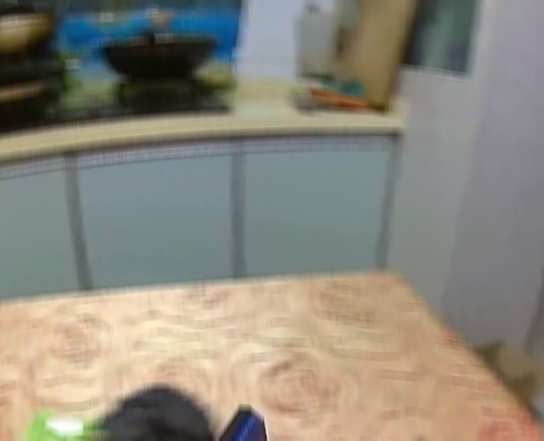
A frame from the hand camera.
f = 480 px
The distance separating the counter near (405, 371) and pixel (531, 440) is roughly 11.8 centimeters.
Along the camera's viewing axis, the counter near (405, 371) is 36.2 centimeters out.
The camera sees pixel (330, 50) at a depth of 144.5 centimeters.
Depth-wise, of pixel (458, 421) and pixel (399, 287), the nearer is pixel (458, 421).
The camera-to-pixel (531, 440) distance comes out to 27.4 centimeters.
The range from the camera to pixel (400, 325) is 42.9 centimeters.
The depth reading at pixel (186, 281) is 108.8 centimeters.
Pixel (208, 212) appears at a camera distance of 105.4 centimeters.
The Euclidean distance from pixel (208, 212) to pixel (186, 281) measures 16.8 centimeters.
